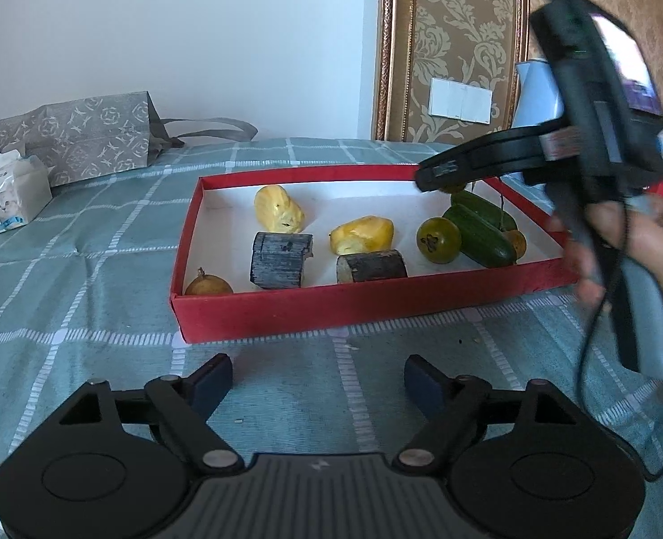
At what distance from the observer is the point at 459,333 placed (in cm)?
19.3

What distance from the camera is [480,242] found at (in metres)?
0.244

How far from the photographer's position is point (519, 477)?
47mm

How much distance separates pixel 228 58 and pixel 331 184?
20.62 inches

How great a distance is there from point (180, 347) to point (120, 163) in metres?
0.372

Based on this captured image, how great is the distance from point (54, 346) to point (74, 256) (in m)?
0.115

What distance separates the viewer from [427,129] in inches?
27.63

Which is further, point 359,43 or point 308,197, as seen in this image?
point 359,43

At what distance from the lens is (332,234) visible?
9.66 inches

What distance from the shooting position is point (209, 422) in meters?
0.133

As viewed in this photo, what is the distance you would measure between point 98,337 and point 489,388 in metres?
0.203

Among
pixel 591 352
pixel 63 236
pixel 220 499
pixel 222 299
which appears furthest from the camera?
pixel 63 236

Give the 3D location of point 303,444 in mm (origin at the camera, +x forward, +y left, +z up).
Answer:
(130, 12, -75)

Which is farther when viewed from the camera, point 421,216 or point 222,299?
point 421,216

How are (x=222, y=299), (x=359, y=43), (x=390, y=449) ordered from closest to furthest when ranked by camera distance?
(x=390, y=449) < (x=222, y=299) < (x=359, y=43)

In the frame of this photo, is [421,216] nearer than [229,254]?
No

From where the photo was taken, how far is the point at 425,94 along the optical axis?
0.655 m

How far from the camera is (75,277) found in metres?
0.210

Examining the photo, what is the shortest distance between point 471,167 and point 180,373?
17.8cm

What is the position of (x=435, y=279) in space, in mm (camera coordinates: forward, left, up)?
(181, -58, -5)

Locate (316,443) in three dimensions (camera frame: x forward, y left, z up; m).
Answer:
(0.131, 0.006, -0.075)

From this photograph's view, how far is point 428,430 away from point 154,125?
21.74 inches

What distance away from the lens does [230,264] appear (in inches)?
9.16
